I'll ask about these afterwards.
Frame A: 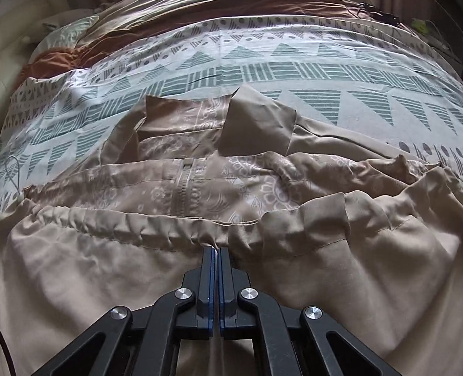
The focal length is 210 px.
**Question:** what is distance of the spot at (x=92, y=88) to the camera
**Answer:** Around 35.3 cm

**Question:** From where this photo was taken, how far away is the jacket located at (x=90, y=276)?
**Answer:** Around 12.1 cm

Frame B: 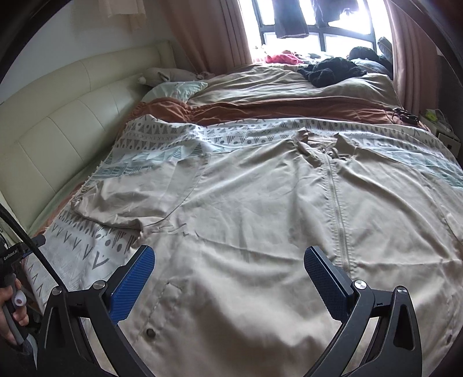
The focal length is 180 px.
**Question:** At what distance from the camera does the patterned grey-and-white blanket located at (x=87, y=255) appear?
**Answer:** Around 29.2 cm

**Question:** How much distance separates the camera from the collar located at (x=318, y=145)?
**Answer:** Around 44.5 cm

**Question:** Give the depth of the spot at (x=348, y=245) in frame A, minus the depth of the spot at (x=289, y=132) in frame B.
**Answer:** -43.3 cm

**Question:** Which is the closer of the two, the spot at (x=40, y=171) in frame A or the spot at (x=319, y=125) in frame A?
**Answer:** The spot at (x=319, y=125) in frame A

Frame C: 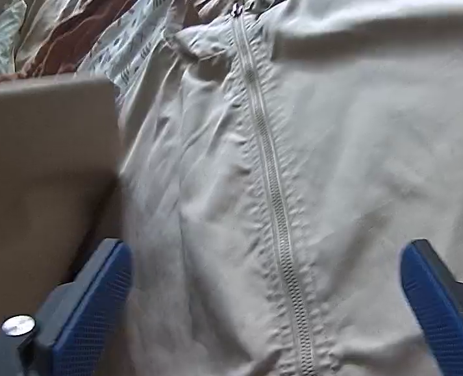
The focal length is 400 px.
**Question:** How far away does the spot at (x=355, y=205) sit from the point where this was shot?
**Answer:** Around 21.0 cm

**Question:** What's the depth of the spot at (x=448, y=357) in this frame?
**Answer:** Around 7.8 cm

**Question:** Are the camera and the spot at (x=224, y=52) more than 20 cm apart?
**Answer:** Yes

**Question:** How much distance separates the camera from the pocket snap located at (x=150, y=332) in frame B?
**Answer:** Around 16.8 cm

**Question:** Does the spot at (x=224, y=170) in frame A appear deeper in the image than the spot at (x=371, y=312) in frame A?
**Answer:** Yes

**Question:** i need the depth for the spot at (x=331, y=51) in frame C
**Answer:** Around 26.6 cm

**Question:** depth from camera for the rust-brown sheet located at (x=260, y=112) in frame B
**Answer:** Around 69.1 cm

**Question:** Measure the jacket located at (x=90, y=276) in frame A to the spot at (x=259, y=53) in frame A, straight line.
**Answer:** Around 40.5 cm

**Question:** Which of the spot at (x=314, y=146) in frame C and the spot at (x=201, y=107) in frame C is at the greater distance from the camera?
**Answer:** The spot at (x=201, y=107) in frame C

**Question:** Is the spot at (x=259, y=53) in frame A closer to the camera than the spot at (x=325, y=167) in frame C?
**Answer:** No

